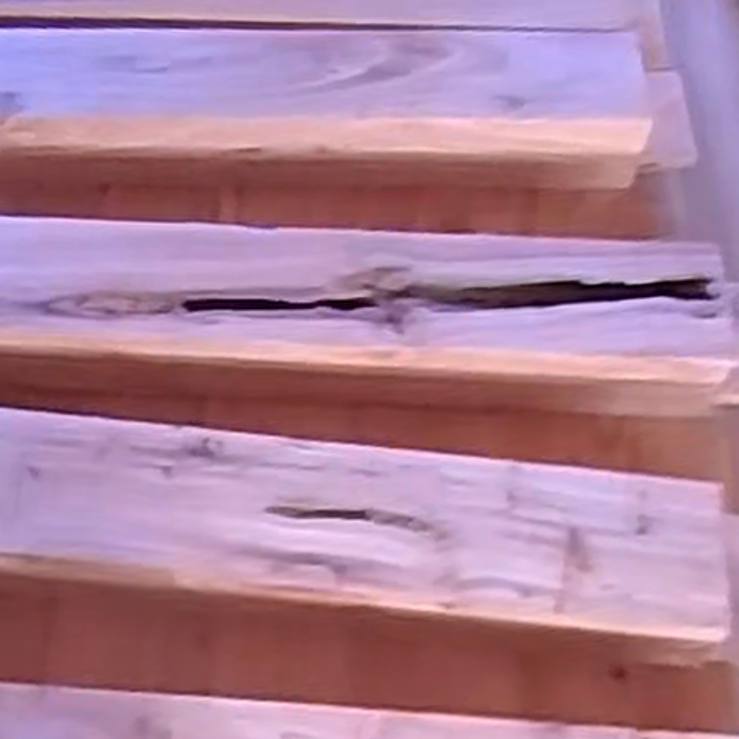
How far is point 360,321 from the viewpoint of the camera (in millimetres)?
558

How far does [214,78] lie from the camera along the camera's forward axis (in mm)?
624

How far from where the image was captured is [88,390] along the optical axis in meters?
0.591

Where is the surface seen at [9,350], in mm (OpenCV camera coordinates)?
(-160, -9, 564)

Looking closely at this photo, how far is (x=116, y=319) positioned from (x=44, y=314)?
0.032m

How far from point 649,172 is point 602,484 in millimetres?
210

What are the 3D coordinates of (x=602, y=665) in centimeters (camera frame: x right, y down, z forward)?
(9.5, 11.9, 54.6)

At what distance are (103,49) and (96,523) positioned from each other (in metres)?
0.256

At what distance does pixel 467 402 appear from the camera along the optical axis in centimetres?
59.5

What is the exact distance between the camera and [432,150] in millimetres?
635

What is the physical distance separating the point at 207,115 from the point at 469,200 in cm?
14.8

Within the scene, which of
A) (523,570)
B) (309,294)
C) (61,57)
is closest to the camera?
(523,570)

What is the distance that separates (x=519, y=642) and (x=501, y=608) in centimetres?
3.9

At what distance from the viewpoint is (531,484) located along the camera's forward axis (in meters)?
0.524

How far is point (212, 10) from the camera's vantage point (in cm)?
64.8

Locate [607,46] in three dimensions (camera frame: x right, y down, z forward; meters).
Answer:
(0.123, -0.167, 0.639)

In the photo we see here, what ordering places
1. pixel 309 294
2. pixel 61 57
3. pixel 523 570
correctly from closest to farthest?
1. pixel 523 570
2. pixel 309 294
3. pixel 61 57

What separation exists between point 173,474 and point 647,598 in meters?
0.191

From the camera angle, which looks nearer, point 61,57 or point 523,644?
point 523,644

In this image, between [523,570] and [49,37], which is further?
[49,37]

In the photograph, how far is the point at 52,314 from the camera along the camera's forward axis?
55.6 centimetres

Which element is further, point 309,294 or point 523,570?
point 309,294

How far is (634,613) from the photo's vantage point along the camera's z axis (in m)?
0.506
